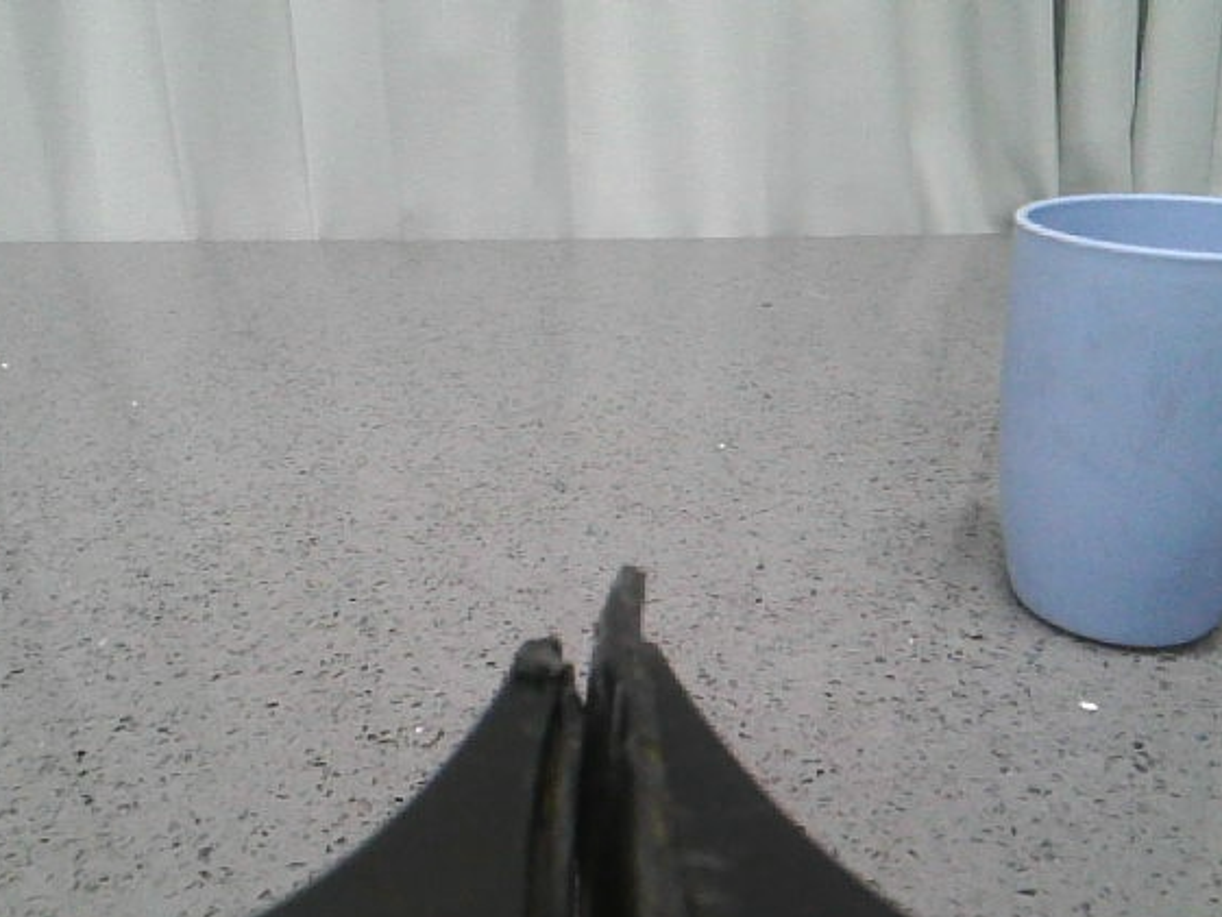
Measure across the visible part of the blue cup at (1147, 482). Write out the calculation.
Actual size ≈ 12.1 cm
Opposite edges: (1147, 194), (1147, 645)
Apparent size = 645 - 194 = 451 px
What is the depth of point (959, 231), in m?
0.767
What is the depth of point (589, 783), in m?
0.108
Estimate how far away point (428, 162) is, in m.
0.744
